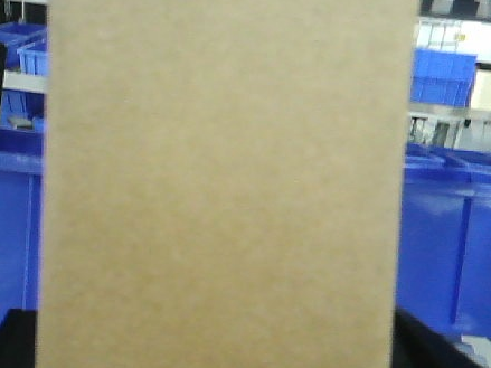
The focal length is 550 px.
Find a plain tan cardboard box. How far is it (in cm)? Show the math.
Pixel: (229, 211)
Opposite edges: (44, 203), (399, 216)
Apparent size = √((399 - 44)² + (216 - 203)²) = 355 px
Physical size ≈ 5.1 cm
Distance from the camera = focal length × physical size / apparent size = 550 × 5.1 / 355 = 7.9 cm
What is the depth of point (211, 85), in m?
0.075
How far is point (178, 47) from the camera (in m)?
0.075
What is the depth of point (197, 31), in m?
0.075
